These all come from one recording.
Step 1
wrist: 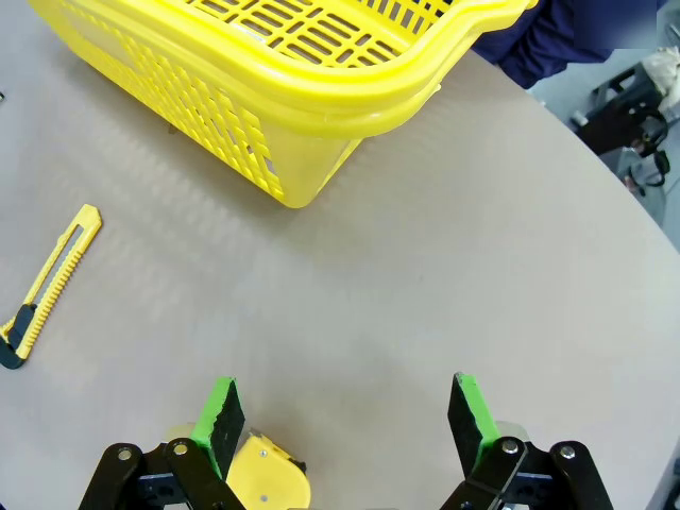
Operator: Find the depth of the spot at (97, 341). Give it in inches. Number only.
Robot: 9.0
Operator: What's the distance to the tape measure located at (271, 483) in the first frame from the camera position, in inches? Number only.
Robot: 8.2
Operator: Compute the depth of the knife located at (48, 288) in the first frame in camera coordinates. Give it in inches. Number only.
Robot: 8.6
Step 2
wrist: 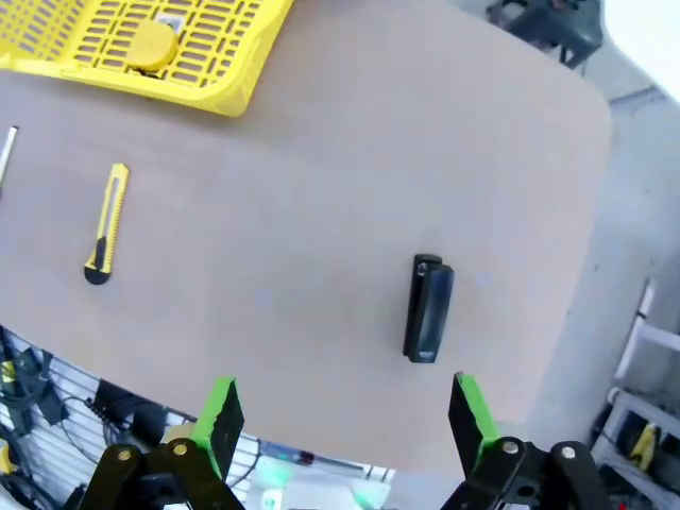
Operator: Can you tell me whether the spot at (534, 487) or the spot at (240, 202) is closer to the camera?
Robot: spot at (534, 487)
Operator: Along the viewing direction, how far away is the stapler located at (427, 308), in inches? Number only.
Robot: 15.2
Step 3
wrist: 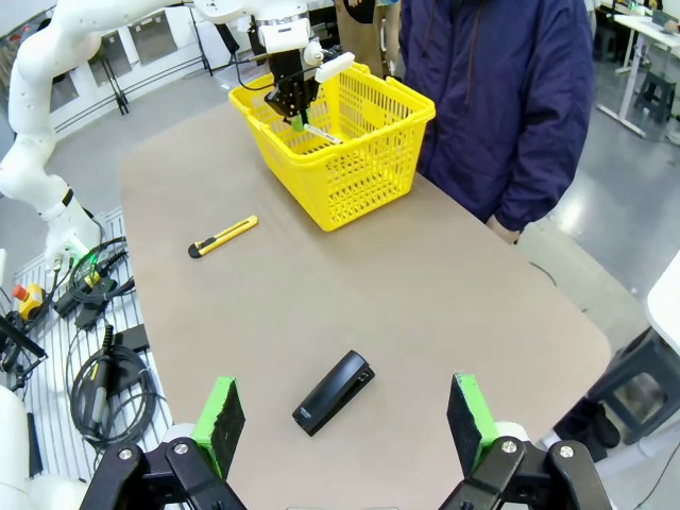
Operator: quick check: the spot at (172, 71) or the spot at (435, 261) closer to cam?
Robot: spot at (435, 261)
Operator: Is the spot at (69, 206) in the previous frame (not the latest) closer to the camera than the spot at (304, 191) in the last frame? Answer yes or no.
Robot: Yes
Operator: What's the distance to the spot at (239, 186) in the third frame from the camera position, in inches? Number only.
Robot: 31.6
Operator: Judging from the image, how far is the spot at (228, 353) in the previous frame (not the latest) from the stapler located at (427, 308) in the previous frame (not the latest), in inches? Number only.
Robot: 9.0
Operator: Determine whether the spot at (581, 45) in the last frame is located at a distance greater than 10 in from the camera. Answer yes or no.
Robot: Yes
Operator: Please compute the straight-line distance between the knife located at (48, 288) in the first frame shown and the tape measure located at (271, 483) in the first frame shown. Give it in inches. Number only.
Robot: 8.0
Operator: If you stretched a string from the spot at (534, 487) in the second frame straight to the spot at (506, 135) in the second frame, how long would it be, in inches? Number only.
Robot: 17.1
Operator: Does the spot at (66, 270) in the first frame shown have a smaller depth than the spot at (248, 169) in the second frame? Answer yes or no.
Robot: Yes
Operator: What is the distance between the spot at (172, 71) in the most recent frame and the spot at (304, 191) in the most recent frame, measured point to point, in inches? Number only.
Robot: 157.2
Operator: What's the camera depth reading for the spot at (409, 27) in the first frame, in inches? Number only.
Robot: 11.1
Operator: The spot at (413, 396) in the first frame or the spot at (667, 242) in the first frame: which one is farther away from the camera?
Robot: spot at (667, 242) in the first frame
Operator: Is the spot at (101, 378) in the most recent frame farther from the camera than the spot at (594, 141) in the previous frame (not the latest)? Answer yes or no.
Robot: Yes
